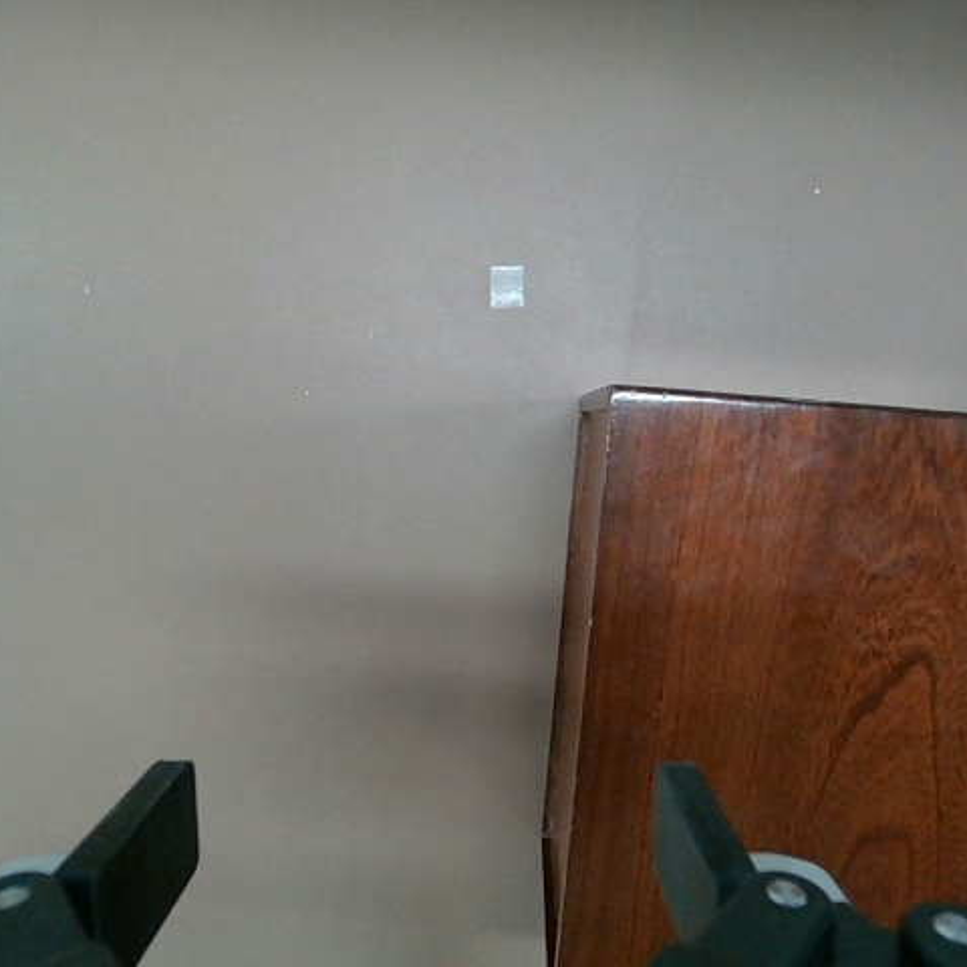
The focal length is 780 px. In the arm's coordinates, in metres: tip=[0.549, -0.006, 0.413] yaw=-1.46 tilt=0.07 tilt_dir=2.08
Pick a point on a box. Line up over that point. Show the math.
Box: pixel (835, 665)
Spot straight below the gripper: (498, 511)
Error right in the image ≈ 0.167 m
Error up in the image ≈ -0.047 m
Image right, in the arm's axes = (cos(yaw), sin(yaw)) = (cos(-1.46), sin(-1.46)) = (0.111, -0.994)
Image up, in the arm's axes = (-sin(yaw), cos(yaw)) = (0.994, 0.111)
Move = error right × image right + error up × image up = 0.167 × (0.111, -0.994) + (-0.047) × (0.994, 0.111) = (-0.028, -0.171) m
Target = tip + move = (0.549, -0.006) + (-0.028, -0.171) = (0.521, -0.177) m
Length of the move = √((-0.028)² + (-0.171)²) = 0.173 m
Lined up before moving (within 0.02 m)? 0.173 ≥ 0.02, so no
